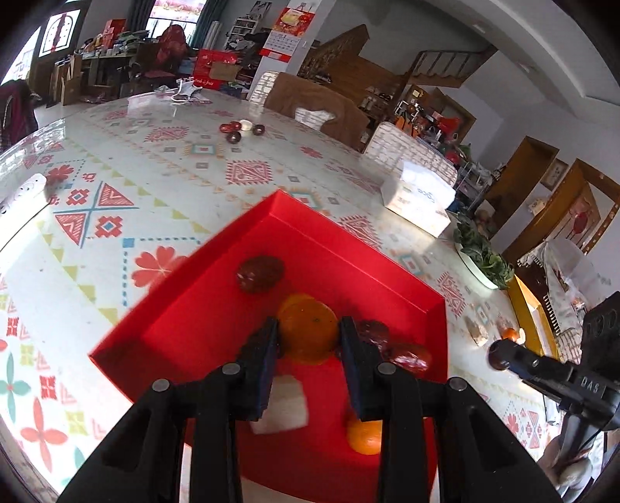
How far is the spot at (150, 140) from where the picture was taken, in centimetres? Answer: 28.4 centimeters, roughly.
How far back from the lens is the spot at (475, 169), in centimetres? Answer: Maybe 299.4 centimeters.
Between the spot at (241, 93) and the spot at (259, 209), which is at greater depth? Answer: The spot at (241, 93), I'd say.
